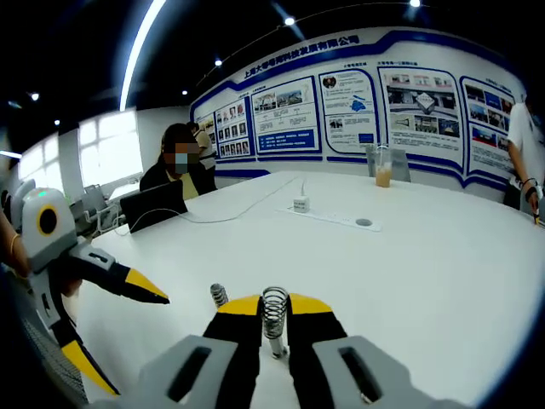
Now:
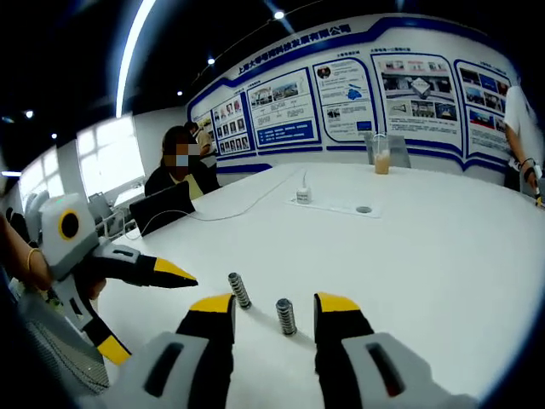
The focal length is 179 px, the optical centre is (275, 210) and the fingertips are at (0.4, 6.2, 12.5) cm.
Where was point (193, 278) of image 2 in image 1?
[164, 295]
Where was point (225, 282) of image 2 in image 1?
[209, 291]
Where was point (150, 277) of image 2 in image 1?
[122, 287]
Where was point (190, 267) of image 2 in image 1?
[172, 272]
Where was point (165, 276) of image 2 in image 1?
[136, 289]
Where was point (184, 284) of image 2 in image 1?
[155, 300]
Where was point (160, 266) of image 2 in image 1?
[132, 278]
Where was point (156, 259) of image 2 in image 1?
[129, 269]
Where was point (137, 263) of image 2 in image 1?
[110, 271]
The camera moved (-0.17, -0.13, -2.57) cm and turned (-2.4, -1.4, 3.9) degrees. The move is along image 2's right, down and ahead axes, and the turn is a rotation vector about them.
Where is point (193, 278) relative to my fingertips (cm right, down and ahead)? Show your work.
In image 1: (164, 295)
Lens distortion: too large to triangulate
Estimated depth: about 15.8 cm
Right of the camera: about -8.2 cm
Down from the camera: about 6.8 cm
Offset = (right, down, depth) - fingertips = (-8.2, 6.8, 15.8) - (0.4, 6.2, 12.5) = (-8.6, 0.6, 3.3) cm
Is that point where the fingertips would close? no
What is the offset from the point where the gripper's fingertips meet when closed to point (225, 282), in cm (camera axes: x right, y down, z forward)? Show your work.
In image 1: (209, 291)
Lens distortion: too large to triangulate
Estimated depth: about 26.2 cm
Right of the camera: about -8.0 cm
Down from the camera: about 11.4 cm
Offset = (right, down, depth) - fingertips = (-8.0, 11.4, 26.2) - (0.4, 6.2, 12.5) = (-8.4, 5.2, 13.7) cm
Is that point where the fingertips would close? no
